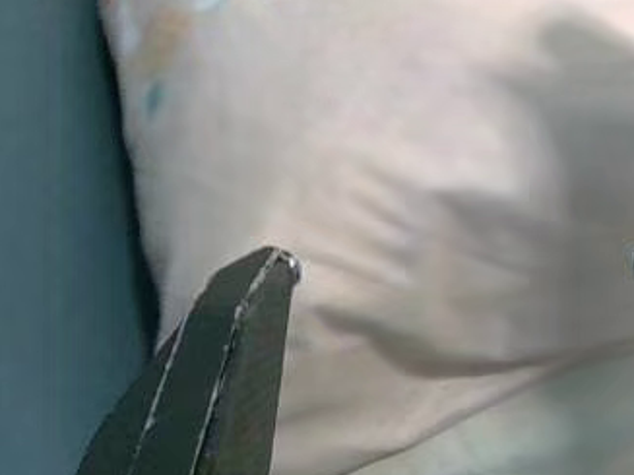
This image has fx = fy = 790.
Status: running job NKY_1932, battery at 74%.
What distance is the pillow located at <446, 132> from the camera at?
14.6 in
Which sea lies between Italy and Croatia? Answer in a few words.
The Adriatic Sea
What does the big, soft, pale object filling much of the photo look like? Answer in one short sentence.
It looks like a pillow.
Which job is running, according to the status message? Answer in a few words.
NKY_1932
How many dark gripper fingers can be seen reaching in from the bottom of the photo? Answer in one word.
One
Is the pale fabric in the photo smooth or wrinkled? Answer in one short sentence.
The pale fabric is wrinkled.
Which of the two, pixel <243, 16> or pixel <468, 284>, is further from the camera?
pixel <243, 16>
